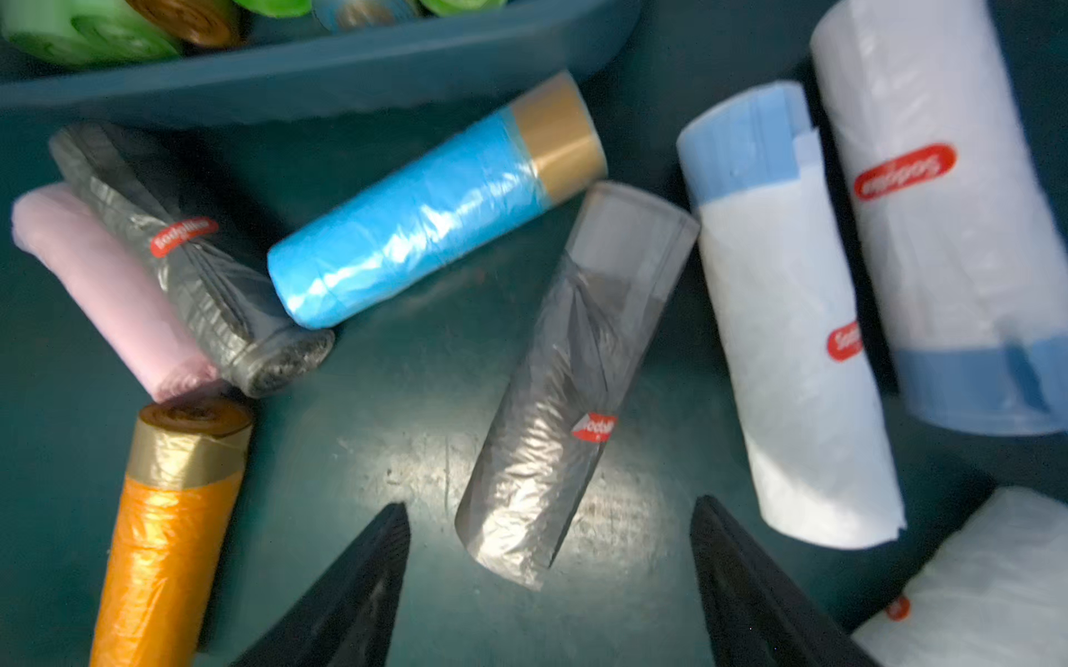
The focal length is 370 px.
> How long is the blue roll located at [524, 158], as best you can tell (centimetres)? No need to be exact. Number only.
15
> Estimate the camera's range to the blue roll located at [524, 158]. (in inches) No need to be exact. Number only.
6
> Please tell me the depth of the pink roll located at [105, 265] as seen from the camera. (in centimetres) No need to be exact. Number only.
19
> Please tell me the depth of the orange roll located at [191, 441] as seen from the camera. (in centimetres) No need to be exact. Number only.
18
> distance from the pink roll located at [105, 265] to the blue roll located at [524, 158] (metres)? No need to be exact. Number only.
0.22
